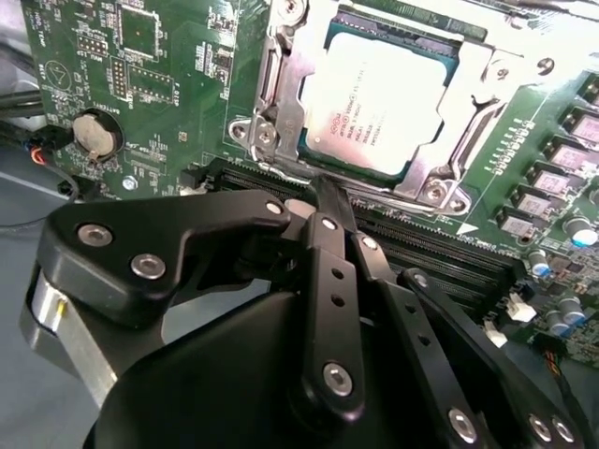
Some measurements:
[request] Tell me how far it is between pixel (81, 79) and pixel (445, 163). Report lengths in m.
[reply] 0.156
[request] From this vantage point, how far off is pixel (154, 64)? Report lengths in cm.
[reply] 14.7
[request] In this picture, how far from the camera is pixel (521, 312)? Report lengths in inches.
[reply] 6.0
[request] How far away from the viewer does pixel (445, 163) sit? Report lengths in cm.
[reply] 13.7
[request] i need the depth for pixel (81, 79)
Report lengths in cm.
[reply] 16.0
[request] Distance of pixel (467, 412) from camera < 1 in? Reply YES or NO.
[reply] NO
